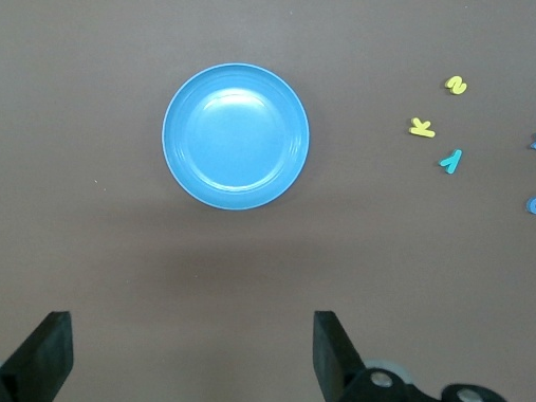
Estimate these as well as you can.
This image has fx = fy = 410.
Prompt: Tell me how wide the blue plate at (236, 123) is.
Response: Roughly 195 mm

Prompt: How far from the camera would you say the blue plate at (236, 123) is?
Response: Roughly 566 mm

